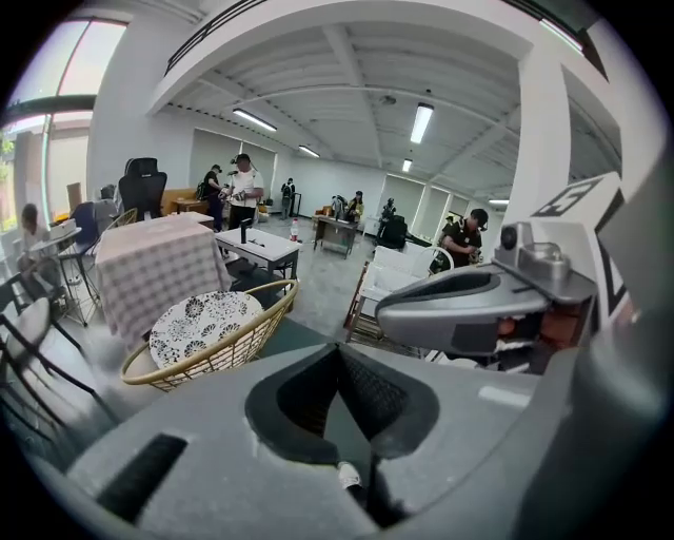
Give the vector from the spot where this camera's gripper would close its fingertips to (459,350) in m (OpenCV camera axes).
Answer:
(0.057, -0.009, -0.044)

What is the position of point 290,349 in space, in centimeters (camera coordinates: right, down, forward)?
(-31.4, 55.7, 97.2)

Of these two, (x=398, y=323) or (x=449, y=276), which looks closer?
(x=398, y=323)

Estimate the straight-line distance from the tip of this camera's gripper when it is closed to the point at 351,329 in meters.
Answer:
1.011

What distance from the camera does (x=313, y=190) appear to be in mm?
5762

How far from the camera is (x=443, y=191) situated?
4.741 m

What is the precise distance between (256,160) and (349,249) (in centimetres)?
445.0

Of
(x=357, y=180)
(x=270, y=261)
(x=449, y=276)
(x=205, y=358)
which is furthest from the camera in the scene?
(x=357, y=180)

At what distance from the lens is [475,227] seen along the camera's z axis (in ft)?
5.031

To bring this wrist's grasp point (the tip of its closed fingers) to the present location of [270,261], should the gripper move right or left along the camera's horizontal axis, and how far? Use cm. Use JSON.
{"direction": "left", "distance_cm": 48.2}

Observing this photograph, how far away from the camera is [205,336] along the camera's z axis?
42.7 cm

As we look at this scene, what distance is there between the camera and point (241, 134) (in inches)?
137.77

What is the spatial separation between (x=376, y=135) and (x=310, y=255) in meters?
3.079

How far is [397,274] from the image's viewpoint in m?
1.154

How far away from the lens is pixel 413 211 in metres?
5.284

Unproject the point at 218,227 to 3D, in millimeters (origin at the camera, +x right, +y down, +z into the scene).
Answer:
(-2938, -973, 3359)

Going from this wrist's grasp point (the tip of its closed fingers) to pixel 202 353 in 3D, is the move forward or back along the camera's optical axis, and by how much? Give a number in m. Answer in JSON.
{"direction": "forward", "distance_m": 0.046}

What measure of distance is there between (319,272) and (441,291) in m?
2.571

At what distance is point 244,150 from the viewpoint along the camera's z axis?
3.917 m

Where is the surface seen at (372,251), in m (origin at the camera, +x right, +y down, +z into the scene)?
(0.986, -0.419, 4.367)

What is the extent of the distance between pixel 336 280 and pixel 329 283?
6.67 inches

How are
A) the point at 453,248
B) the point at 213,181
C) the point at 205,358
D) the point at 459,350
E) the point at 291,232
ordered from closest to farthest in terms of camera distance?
the point at 459,350
the point at 205,358
the point at 291,232
the point at 453,248
the point at 213,181

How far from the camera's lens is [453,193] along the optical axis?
15.253 ft

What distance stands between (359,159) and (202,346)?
6.295m

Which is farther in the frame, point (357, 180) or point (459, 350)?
point (357, 180)

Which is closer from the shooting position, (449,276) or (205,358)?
(449,276)

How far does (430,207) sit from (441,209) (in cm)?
44.4
